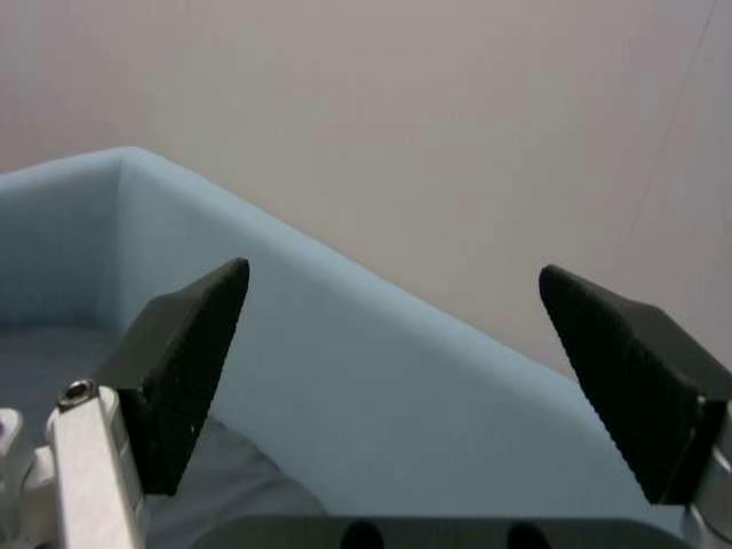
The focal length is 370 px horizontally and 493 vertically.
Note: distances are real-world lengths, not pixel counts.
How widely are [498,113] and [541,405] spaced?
25.4 cm

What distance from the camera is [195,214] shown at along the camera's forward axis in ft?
1.503

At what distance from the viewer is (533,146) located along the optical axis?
416 millimetres

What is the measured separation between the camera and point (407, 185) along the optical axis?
46.8cm

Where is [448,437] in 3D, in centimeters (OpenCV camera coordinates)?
(7.9, 11.1, 33.9)

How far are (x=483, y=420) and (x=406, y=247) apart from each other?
0.195 meters

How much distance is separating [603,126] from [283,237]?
14.11 inches

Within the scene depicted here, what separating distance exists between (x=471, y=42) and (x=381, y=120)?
0.128 m

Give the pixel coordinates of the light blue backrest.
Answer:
[378,388]

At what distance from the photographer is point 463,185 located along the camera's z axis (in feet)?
1.455

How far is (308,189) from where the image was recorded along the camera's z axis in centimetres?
51.8

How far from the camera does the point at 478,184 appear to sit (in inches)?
17.22

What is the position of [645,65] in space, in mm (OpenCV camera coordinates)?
(293, -163, 378)

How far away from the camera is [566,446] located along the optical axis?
30.1cm

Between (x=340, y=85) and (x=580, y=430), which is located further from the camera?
(x=340, y=85)

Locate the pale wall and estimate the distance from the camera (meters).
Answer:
(400, 102), 0.472 meters

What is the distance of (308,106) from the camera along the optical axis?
523 millimetres
